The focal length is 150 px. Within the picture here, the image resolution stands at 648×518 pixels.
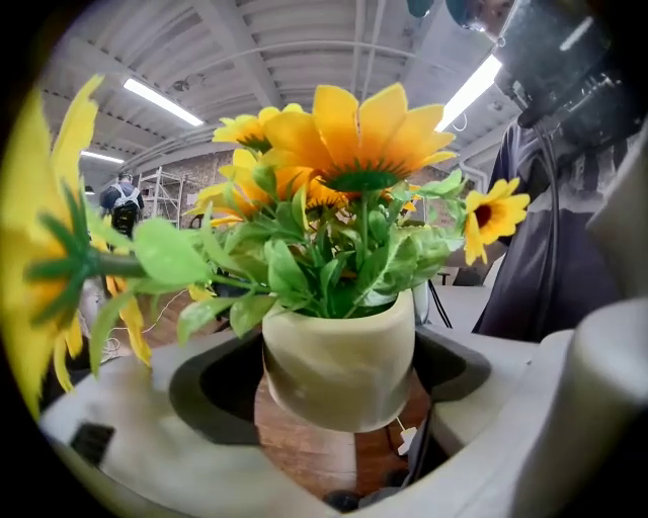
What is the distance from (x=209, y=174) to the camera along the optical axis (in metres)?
2.075

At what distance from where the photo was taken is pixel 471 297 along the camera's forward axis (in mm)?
758

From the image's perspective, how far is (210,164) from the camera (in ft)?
6.703

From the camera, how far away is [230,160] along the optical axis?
2.041 metres

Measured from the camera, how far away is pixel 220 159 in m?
2.033

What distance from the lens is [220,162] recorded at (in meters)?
2.043
